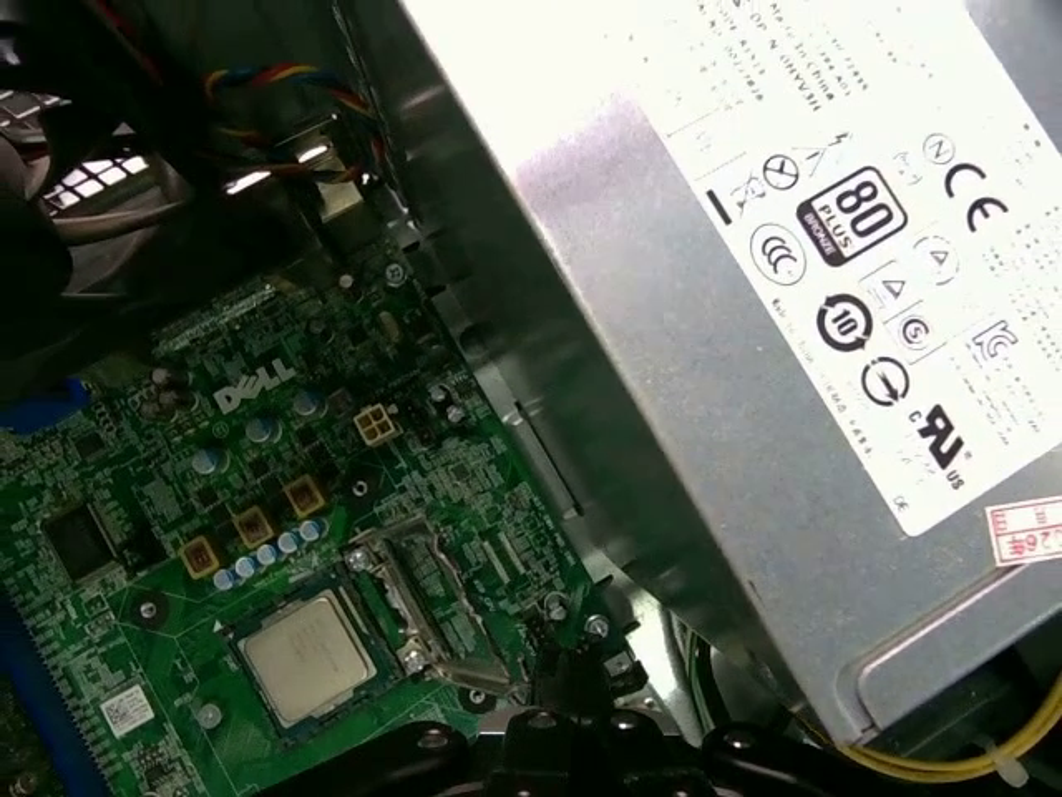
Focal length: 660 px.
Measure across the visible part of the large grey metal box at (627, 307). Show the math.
True size ≈ 13.4 cm
Endpoints: (360, 40), (981, 661)
Size in pixels = √((981 - 360)² + (661 - 40)²) = 878 px
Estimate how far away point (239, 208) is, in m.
0.187
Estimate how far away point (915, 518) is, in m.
0.075
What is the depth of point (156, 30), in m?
0.127
